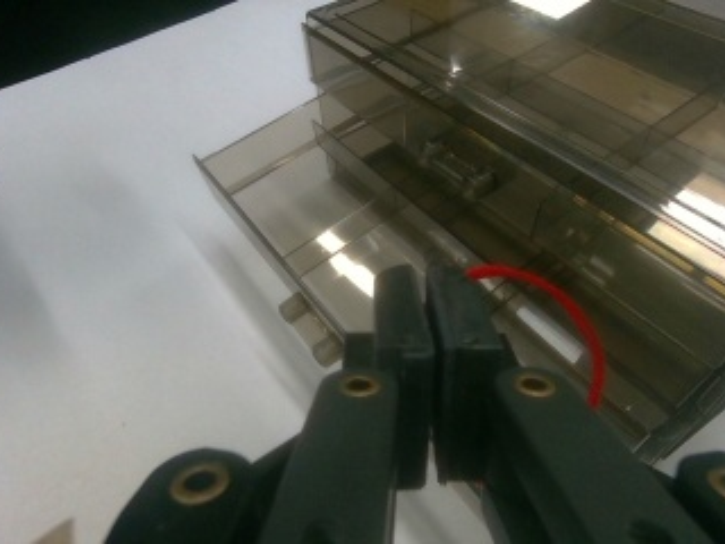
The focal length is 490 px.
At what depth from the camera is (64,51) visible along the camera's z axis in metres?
0.499

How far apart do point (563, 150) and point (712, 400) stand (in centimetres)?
9.3

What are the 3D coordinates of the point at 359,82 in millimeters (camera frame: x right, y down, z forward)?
(-1, -86, 224)

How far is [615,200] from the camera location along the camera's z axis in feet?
0.484

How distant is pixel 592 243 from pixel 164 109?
340mm

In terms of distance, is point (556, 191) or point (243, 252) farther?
point (243, 252)

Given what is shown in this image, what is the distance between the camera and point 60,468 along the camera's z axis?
0.215 m

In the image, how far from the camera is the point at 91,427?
226mm

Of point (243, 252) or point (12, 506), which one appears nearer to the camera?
point (12, 506)

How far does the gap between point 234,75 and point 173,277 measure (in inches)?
8.23

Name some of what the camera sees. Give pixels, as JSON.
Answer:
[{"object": "open drawer", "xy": [282, 171]}, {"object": "thin red band", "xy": [574, 304]}]

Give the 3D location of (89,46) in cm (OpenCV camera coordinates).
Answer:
(-27.6, -22.8, 50.1)

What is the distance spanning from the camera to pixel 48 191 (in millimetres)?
331

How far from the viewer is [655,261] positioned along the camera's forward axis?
143 millimetres

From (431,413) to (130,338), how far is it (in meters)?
0.218

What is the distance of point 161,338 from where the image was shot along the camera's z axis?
25.3 cm

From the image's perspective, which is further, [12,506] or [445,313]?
[12,506]

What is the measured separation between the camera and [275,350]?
0.799ft
